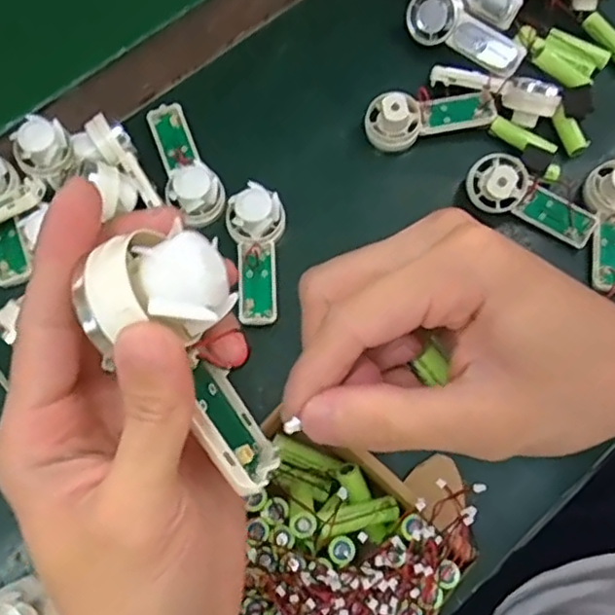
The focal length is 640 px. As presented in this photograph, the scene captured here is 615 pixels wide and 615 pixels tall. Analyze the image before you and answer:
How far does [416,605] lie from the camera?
33.5 centimetres

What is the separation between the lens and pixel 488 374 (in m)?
0.195

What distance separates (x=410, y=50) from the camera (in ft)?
1.603

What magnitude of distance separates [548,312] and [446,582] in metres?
0.208

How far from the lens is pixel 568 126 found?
46.9 centimetres

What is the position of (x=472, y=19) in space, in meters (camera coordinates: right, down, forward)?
(0.121, -0.210, 0.470)

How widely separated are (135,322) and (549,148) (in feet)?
1.253

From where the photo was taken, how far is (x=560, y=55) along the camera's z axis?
481 millimetres

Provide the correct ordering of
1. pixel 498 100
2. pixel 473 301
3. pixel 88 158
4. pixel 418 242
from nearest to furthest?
pixel 473 301 < pixel 418 242 < pixel 88 158 < pixel 498 100

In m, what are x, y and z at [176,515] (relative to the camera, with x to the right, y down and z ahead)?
(-0.037, 0.059, 0.182)

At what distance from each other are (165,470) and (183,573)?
0.033 metres

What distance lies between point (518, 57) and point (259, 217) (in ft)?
0.744

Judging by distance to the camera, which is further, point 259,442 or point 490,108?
point 490,108

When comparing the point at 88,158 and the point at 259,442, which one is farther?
the point at 88,158

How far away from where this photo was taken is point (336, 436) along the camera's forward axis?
202 mm

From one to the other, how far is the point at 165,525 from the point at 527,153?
39.1 centimetres

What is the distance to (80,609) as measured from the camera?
0.605 ft

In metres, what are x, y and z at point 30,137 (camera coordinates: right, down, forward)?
(-0.183, -0.113, 0.426)

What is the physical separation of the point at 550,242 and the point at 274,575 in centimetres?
30.0

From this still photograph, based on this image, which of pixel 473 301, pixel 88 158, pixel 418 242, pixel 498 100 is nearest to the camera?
pixel 473 301

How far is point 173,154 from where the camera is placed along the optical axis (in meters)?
0.454

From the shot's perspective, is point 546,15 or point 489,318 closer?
point 489,318

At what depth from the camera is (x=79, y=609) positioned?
184 millimetres
